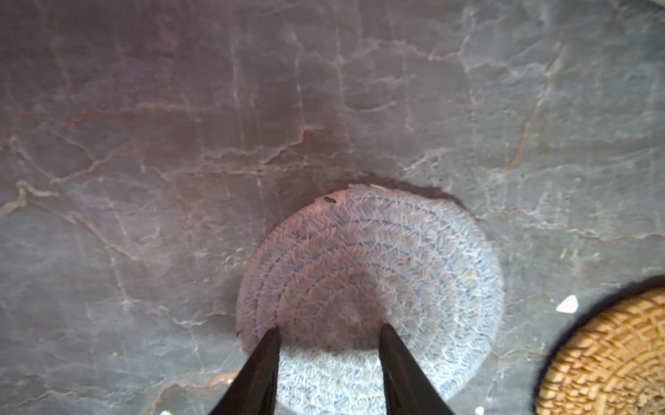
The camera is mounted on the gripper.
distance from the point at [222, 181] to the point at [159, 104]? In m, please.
My estimate is 0.031 meters.
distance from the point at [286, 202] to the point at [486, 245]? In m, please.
My estimate is 0.080 meters.
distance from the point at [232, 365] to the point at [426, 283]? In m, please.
My estimate is 0.092 meters.
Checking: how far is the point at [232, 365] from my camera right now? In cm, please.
Maybe 10.6 centimeters.
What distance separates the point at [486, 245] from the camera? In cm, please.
Its depth is about 9.3 centimeters.
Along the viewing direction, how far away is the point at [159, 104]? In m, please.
Maybe 0.081 meters.
